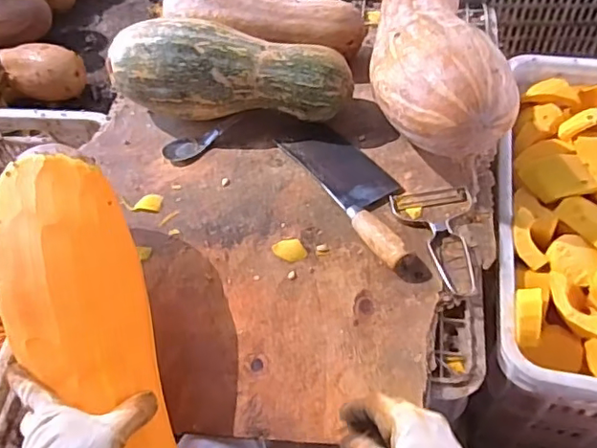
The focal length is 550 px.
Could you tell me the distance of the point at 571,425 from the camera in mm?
644

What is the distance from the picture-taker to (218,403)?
552 millimetres

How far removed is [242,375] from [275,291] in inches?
3.92

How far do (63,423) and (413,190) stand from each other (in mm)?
455

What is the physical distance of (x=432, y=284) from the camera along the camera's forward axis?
1.968 feet

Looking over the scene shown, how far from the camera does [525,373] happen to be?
0.562m

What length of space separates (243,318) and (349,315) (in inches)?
4.51

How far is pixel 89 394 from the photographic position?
0.465m

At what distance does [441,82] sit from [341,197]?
17.6 centimetres

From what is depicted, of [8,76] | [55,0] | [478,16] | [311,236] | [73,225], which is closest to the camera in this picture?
[73,225]

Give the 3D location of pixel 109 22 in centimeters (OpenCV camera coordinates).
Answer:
(-50.2, -53.5, 145.7)

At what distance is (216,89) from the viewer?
2.312ft

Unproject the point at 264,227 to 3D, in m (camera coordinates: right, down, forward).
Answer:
(-0.041, 0.004, 0.666)

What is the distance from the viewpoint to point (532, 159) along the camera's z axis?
0.733 m

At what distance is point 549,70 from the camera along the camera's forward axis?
84.6 cm

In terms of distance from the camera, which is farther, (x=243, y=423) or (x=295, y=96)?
(x=295, y=96)

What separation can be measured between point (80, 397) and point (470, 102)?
18.25 inches

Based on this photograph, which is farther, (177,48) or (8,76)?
(8,76)

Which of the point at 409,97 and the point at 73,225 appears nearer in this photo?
the point at 73,225

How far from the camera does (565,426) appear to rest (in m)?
0.650

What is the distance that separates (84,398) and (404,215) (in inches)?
15.46

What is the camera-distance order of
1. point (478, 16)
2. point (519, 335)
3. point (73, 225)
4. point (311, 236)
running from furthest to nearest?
1. point (478, 16)
2. point (311, 236)
3. point (519, 335)
4. point (73, 225)

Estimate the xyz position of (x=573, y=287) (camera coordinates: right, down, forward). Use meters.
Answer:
(0.303, 0.070, 0.619)
